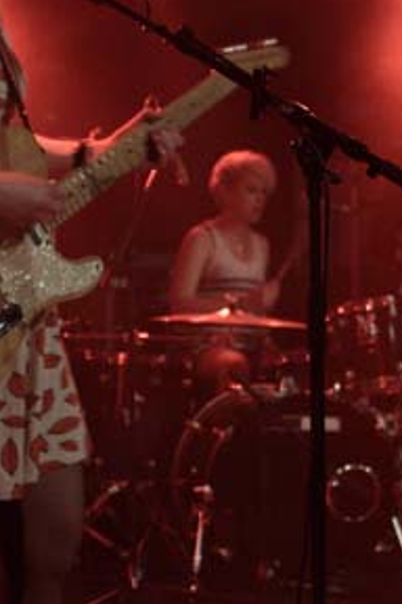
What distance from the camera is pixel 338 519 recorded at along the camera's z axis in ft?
21.1

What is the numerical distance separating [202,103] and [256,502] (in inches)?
139

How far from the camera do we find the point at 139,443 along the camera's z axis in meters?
6.55

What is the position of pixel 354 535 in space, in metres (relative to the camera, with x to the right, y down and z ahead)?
(0.65, 0.99, 6.43)

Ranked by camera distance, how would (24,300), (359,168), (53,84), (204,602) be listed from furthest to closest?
(53,84) > (359,168) > (204,602) > (24,300)

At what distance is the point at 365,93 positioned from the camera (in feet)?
28.5

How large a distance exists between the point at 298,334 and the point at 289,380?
20.1 inches

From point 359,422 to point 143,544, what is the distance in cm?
104

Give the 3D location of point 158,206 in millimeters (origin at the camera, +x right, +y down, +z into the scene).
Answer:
(-267, -592, 9412)

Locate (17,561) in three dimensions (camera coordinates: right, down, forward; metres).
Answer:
(-0.37, 0.52, 3.01)

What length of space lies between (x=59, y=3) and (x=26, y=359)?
672 centimetres

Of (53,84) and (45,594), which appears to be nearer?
(45,594)

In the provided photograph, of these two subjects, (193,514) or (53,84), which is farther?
(53,84)

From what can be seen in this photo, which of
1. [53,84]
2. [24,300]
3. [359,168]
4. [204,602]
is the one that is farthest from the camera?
[53,84]

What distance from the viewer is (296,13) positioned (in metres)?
8.93

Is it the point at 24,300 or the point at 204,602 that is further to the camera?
the point at 204,602

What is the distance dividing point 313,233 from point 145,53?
680cm

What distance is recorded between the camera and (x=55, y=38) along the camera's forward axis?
366 inches

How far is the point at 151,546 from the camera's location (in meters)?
6.68

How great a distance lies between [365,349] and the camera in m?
6.62

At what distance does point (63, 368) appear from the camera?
2.99 m

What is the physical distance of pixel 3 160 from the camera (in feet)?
9.11

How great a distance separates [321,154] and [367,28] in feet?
20.2
